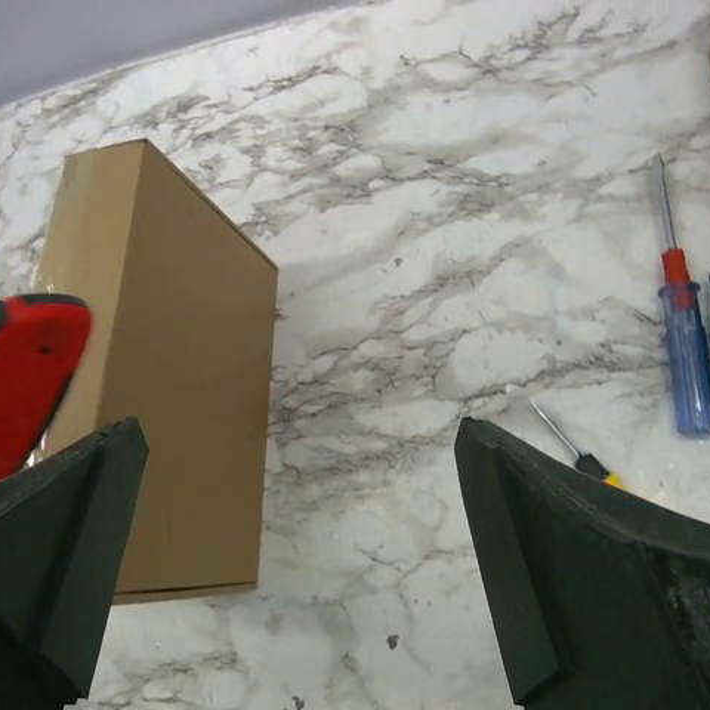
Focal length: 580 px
Operator: If the camera were level and pointing due south, would the blue screwdriver seen at (688, 348) be toward the east or west?
Robot: West.
Operator: Suppose the right side of the image were blacked out. Would the blue screwdriver seen at (688, 348) be hidden?
Robot: Yes.
